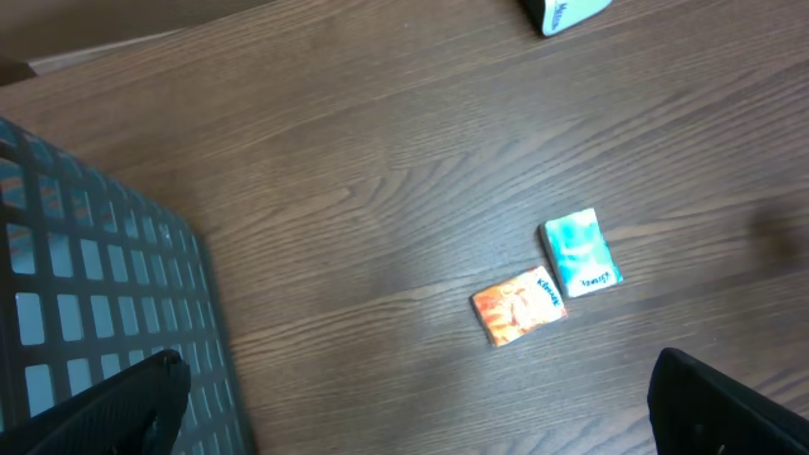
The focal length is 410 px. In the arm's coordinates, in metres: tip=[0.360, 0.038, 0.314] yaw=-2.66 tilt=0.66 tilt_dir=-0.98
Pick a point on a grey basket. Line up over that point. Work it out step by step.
Grey basket: at (108, 291)
Spot straight below the gripper: (432, 325)
Offset right in the image ≈ -0.198 m
Offset up in the image ≈ 0.025 m
Image right, in the arm's axes = (cos(yaw), sin(yaw)) = (cos(-2.66), sin(-2.66)) = (-0.886, -0.463)
Image up, in the arm's axes = (-sin(yaw), cos(yaw)) = (0.463, -0.886)
Move = offset right × image right + offset up × image up = -0.198 × (-0.886, -0.463) + 0.025 × (0.463, -0.886) = (0.187, 0.070) m
New position = tip + move = (0.360, 0.038) + (0.187, 0.070) = (0.547, 0.108) m
Distance to move = √(0.187² + 0.070²) = 0.200 m
Lined up already (within 0.02 m)? 0.200 ≥ 0.02, so no
